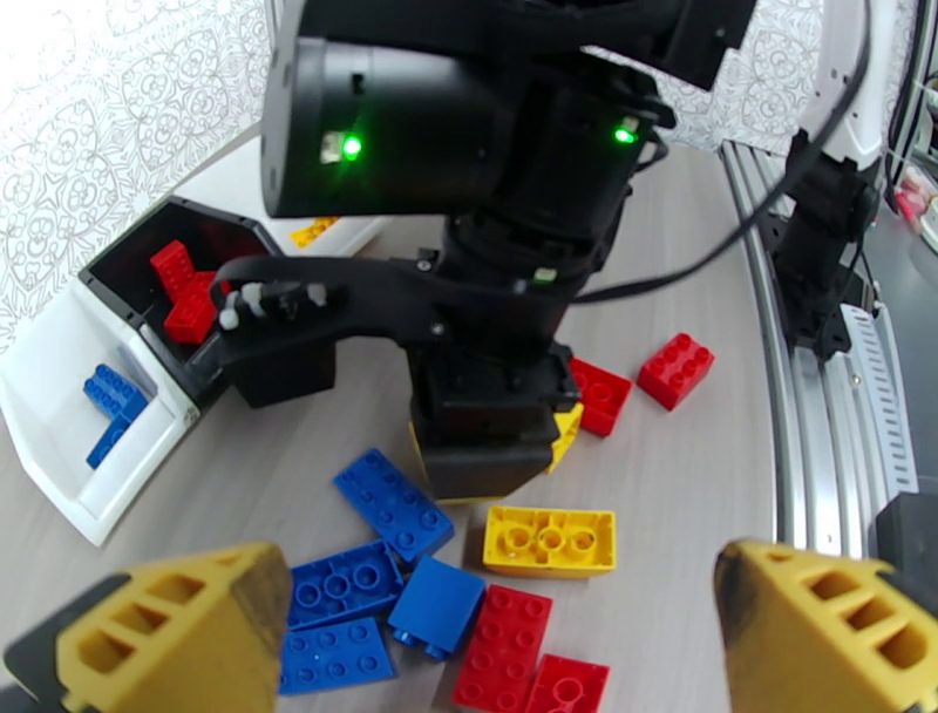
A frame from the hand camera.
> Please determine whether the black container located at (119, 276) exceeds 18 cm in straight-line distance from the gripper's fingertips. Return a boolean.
true
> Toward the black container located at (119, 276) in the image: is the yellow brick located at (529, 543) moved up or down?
up
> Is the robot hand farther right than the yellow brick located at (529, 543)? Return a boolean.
false
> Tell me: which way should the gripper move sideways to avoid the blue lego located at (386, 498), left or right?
right
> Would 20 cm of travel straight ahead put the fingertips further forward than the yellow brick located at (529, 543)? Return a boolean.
true
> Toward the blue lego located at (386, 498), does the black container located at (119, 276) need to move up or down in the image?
down
